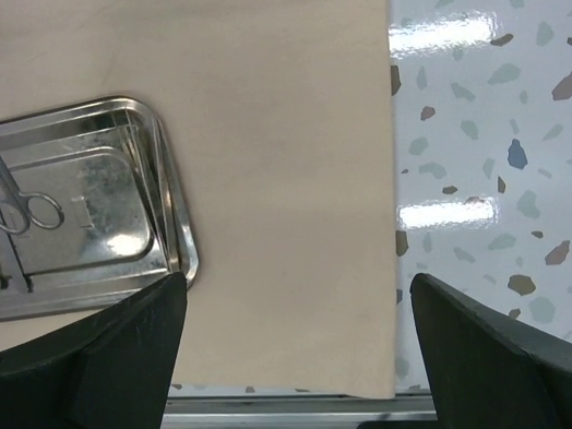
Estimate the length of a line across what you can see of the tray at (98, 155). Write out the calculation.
Actual size ≈ 16.5 cm
Edge pixels: (34, 115), (78, 309)
Size in pixels = sqrt((78 - 34)^2 + (309 - 115)^2) = 199 px
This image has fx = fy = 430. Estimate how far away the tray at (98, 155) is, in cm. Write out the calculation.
Depth = focal length * actual size / size in pixels = 430 * 16.5 / 199 = 35.7 cm
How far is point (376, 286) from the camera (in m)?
0.34
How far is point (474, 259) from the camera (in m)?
0.33
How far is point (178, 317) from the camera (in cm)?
14.0
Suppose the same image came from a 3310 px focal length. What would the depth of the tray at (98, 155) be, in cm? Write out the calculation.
Depth = focal length * actual size / size in pixels = 3310 * 16.5 / 199 = 274.4 cm
